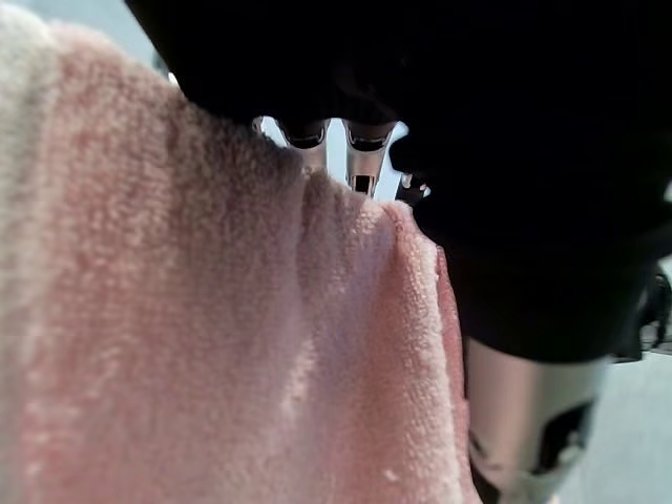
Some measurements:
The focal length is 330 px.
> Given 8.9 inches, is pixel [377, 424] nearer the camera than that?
yes
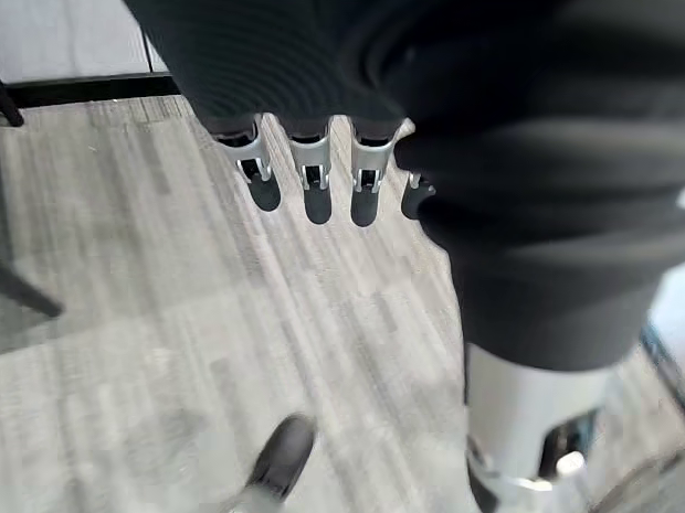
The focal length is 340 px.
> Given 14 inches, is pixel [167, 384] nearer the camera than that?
no
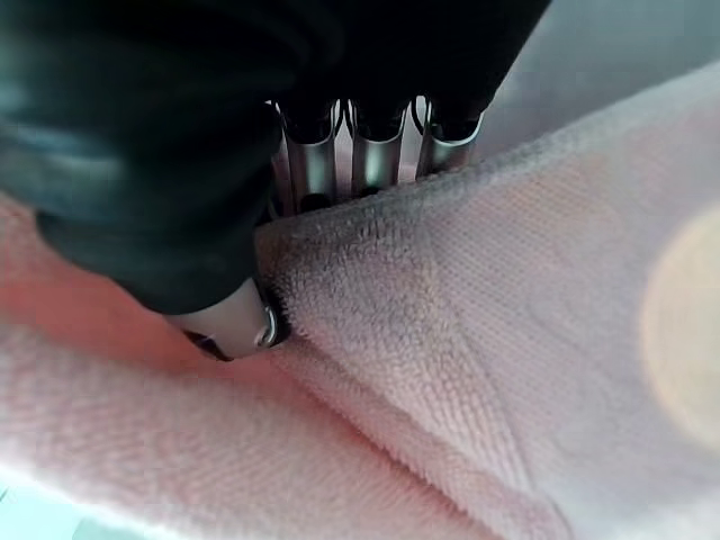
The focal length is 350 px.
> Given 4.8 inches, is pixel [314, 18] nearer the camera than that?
yes
